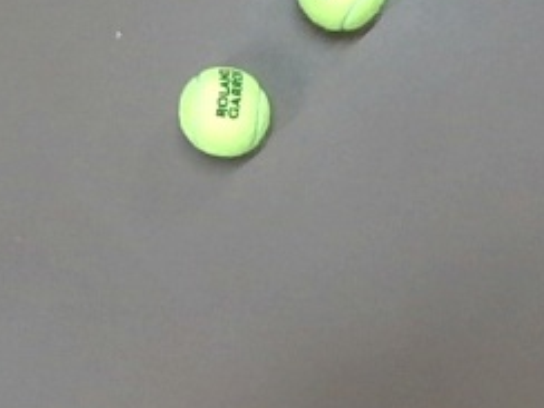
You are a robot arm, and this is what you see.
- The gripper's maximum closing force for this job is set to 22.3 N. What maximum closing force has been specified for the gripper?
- 22.3 N
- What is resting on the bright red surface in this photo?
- The surface is grey, not red.
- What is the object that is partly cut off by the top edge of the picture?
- It is a yellow-green tennis ball.
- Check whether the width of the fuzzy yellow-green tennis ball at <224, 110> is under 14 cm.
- yes
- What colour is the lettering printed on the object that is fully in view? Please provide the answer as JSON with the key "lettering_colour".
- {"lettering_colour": "black"}
